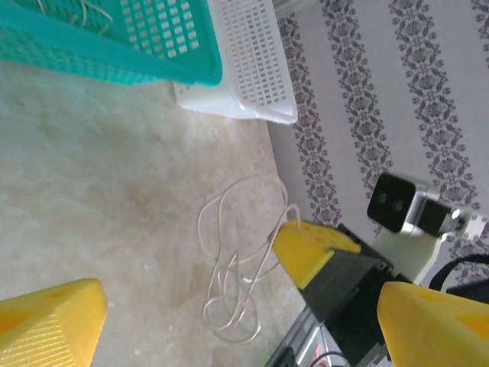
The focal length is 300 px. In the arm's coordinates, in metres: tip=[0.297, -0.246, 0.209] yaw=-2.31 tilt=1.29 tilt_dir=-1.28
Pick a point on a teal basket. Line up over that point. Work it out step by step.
Teal basket: at (155, 40)
Where the gripper would land: left of the image
Gap right in the image ≈ 0.048 m
Gap up in the image ≈ 0.282 m
Image right, in the arm's axes = (cos(yaw), sin(yaw)) = (cos(-2.31), sin(-2.31)) = (-0.674, -0.739)
Image up, in the arm's axes = (-sin(yaw), cos(yaw)) = (0.739, -0.674)
Move = gap right × image right + gap up × image up = 0.048 × (-0.674, -0.739) + 0.282 × (0.739, -0.674) = (0.176, -0.226) m
New position = tip + move = (0.297, -0.246) + (0.176, -0.226) = (0.473, -0.472) m
Distance to move = √(0.176² + (-0.226)²) = 0.286 m
Lined up to begin with (within 0.02 m)? 0.286 ≥ 0.02, so no
